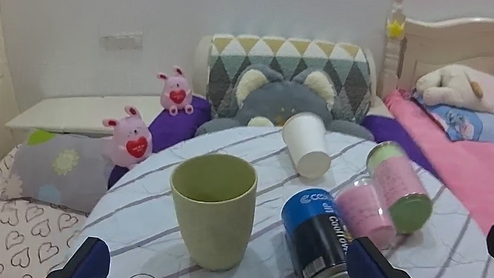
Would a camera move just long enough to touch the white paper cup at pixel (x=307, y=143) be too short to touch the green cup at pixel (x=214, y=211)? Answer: no
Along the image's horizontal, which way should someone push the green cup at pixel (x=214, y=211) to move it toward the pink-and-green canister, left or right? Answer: right
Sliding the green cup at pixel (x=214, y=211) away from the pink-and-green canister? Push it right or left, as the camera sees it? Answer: left
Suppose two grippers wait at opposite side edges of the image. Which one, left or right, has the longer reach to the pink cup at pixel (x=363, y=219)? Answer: left
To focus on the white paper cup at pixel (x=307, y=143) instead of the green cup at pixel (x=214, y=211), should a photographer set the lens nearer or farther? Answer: farther
